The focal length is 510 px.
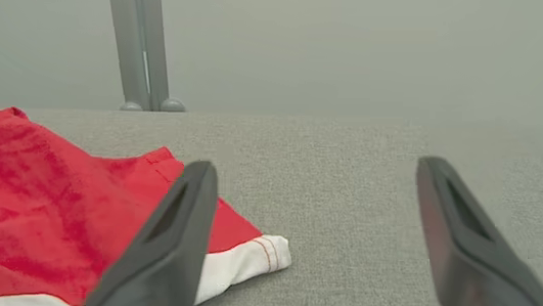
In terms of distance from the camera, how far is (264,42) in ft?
2.611

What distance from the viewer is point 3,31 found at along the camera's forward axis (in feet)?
2.586

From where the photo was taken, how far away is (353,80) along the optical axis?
0.822 meters

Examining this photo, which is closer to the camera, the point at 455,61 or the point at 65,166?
the point at 65,166

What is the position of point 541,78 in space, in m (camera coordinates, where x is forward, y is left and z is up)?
(0.809, -0.448, 0.123)

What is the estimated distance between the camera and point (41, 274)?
28.3cm

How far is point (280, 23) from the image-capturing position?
78.0cm

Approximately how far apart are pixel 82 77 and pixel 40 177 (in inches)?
21.34

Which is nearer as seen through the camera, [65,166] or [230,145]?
[65,166]

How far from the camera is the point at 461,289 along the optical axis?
0.082m

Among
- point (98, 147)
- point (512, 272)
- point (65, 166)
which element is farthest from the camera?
point (98, 147)

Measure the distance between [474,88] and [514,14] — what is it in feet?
0.430

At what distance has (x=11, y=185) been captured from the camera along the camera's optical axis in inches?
12.81

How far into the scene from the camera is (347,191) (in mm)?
381

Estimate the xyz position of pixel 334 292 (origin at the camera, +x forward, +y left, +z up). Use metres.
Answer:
(0.291, -0.037, -0.080)

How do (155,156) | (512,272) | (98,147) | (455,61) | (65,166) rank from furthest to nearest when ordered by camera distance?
(455,61) → (98,147) → (155,156) → (65,166) → (512,272)

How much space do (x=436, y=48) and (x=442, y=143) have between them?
1.250 feet

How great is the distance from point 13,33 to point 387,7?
576mm

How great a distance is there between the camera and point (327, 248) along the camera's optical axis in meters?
0.322

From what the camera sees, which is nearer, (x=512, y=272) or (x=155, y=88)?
(x=512, y=272)

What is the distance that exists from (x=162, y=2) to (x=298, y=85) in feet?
0.814

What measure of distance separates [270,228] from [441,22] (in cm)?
56.9

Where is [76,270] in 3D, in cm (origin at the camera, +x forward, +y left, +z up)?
(28.4, 10.6, -6.4)
